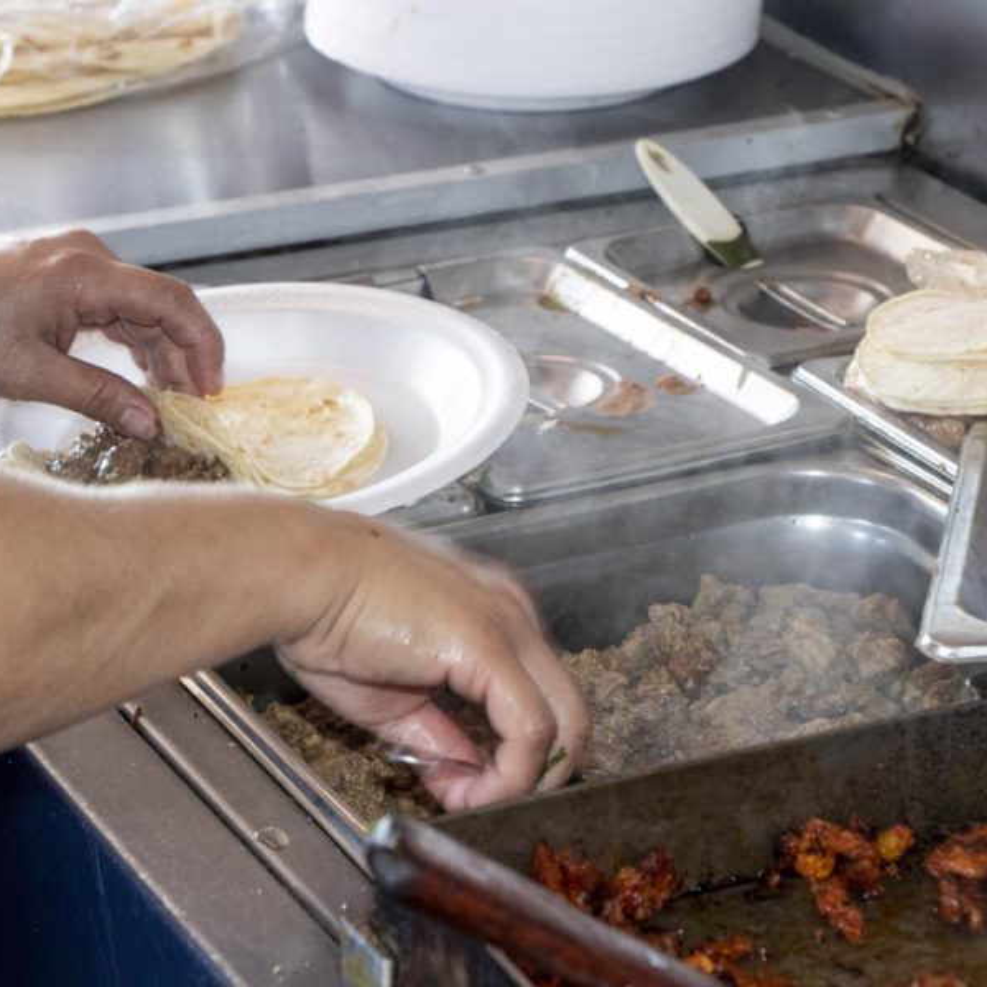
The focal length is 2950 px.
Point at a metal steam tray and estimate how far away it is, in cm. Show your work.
Position in the image: (640, 568)
Opposite edges: (213, 713), (917, 489)
Span in pixels = sqrt((917 - 213)^2 + (713 - 489)^2) = 739 px
Physical span ≈ 34.8 cm
Distance from the camera = focal length * physical span / span in pixels = 2950 * 34.8 / 739 = 138.9 cm
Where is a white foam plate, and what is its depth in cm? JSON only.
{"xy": [336, 342], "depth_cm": 150.2}
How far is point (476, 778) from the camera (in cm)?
112.1
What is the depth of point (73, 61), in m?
1.82
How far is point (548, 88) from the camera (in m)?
1.69
